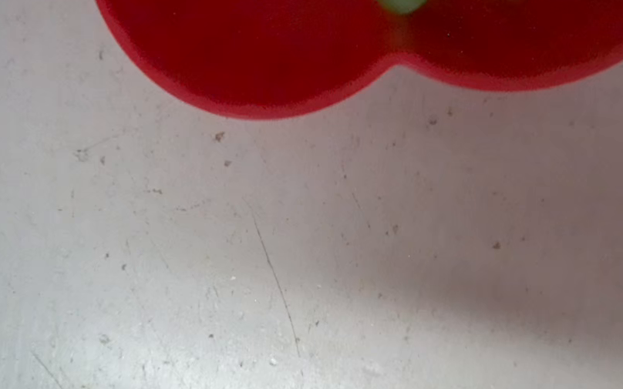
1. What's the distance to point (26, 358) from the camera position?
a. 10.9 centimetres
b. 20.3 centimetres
b
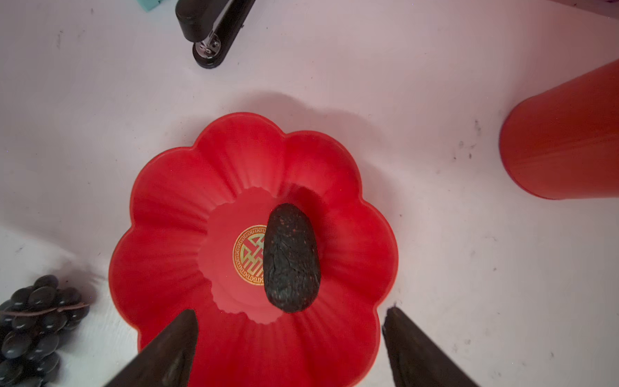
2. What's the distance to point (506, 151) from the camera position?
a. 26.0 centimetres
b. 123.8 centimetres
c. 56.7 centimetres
a
